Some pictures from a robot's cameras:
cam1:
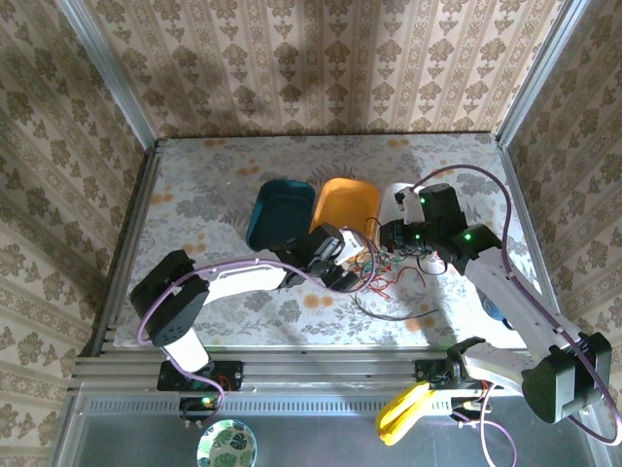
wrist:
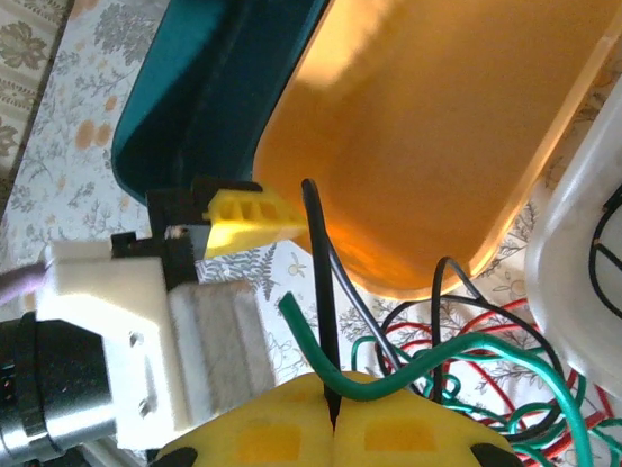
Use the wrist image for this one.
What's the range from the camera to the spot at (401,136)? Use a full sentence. Looking through the camera, the spot at (401,136) is about 30.3 centimeters away.
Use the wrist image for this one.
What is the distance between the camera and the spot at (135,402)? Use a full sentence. The spot at (135,402) sits 12.8 centimeters from the camera.
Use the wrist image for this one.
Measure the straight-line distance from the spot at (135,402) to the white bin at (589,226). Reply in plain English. Straight-line distance, the spot at (135,402) to the white bin at (589,226): 22.5 centimeters.
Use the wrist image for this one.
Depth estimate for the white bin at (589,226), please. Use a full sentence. Seen from the camera, the white bin at (589,226) lies at a depth of 22.4 centimeters.
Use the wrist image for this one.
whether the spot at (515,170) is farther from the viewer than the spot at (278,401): Yes.
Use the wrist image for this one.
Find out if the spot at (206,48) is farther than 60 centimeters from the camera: No.
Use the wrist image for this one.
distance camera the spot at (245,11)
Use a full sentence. The z-distance from the camera to the spot at (245,11) is 41.2 centimeters.
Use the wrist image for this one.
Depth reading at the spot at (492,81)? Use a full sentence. From where the picture was taken, the spot at (492,81) is about 27.4 centimeters away.
